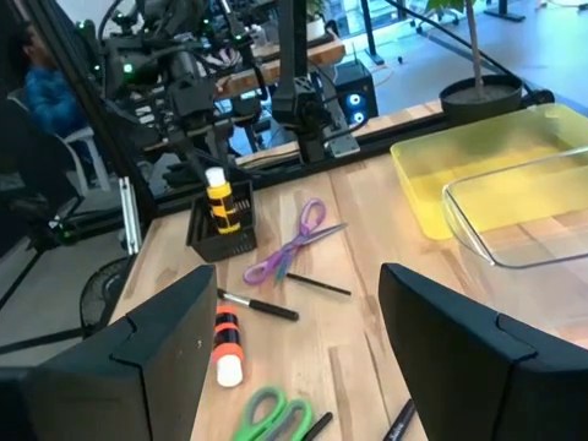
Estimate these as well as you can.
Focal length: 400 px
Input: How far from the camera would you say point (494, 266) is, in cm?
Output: 35.1
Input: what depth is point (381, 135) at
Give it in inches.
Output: 31.0
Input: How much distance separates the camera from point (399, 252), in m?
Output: 0.538
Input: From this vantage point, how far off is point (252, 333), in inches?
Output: 19.2
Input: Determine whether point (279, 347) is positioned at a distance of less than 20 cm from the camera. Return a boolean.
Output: False
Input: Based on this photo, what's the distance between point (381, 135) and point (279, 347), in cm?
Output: 48.8
